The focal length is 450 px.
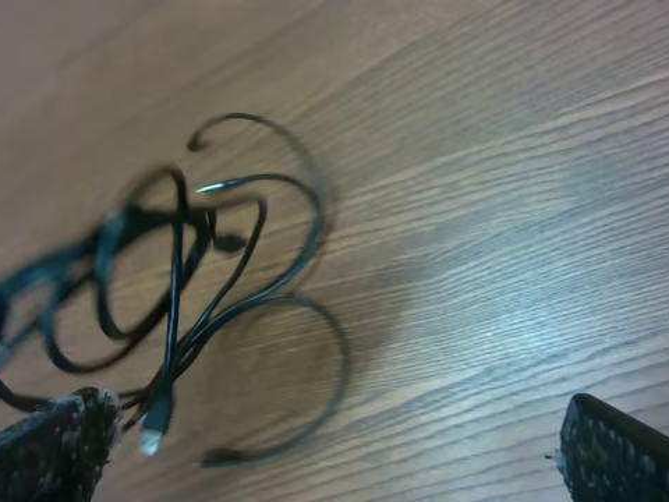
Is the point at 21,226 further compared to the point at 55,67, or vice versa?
the point at 55,67

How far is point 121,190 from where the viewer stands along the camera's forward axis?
526 mm

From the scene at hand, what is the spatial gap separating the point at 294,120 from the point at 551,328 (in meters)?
0.289

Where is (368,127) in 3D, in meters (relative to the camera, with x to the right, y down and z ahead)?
(0.030, -0.108, 0.395)

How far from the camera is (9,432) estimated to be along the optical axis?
7.2cm

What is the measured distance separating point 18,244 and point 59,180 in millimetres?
100

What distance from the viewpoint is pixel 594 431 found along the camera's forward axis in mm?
83

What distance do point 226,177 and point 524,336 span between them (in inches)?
12.25

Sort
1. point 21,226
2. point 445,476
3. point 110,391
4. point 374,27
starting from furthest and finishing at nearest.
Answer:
1. point 21,226
2. point 110,391
3. point 374,27
4. point 445,476

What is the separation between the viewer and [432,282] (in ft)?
1.103

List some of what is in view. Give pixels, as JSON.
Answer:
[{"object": "cables", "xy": [183, 280]}]

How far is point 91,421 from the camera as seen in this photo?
0.085 metres

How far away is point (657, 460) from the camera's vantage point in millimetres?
67

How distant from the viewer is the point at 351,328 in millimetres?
356

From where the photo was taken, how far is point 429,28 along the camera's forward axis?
1.287ft

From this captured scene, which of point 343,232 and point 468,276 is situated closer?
point 468,276

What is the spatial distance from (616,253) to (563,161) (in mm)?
74

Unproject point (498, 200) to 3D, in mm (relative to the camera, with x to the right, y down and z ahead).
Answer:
(121, -37, 329)
